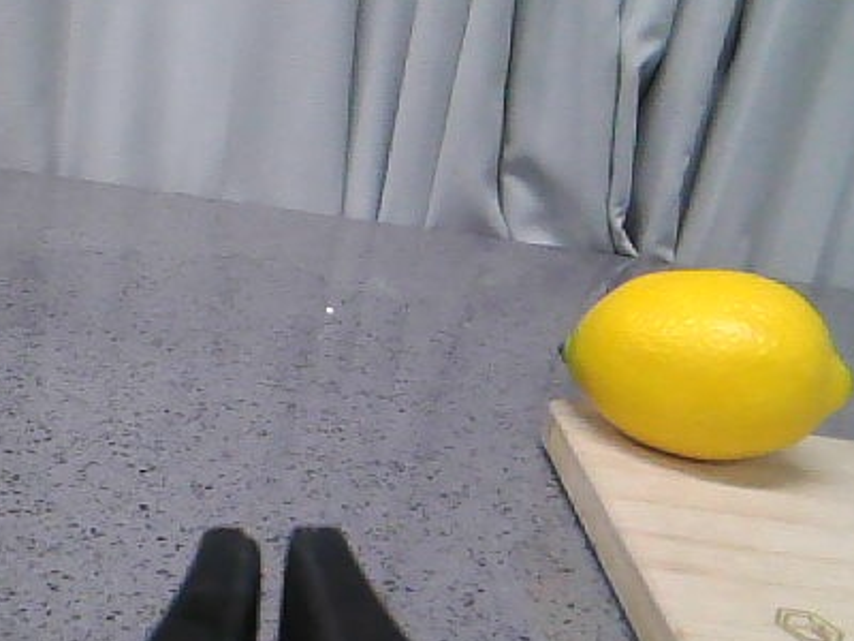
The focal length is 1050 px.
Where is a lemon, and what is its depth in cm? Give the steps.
Pixel: (712, 366)
Edges: (706, 270), (706, 458)
Span in the image = 458 - 270 = 188 px
Physical span ≈ 6.4 cm
Depth = focal length * physical span / span in the image = 1050 * 6.4 / 188 = 35.7 cm
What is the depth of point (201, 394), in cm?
41.1
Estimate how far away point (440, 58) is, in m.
0.678
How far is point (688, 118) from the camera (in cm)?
68.6
